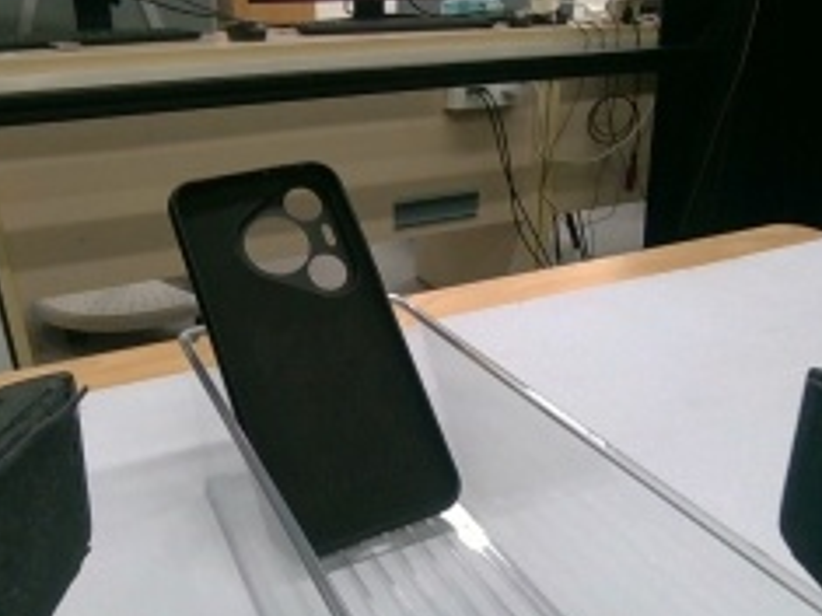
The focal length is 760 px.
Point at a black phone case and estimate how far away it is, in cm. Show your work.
Location: (330, 404)
Edge pixels: (242, 177), (380, 529)
Size in pixels = √((380 − 242)² + (529 − 177)²) = 378 px
True size ≈ 16.3 cm
Distance = focal length × true size / size in pixels = 760 × 16.3 / 378 = 32.8 cm
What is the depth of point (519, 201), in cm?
176.1
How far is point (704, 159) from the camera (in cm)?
150.6
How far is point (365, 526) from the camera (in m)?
0.295
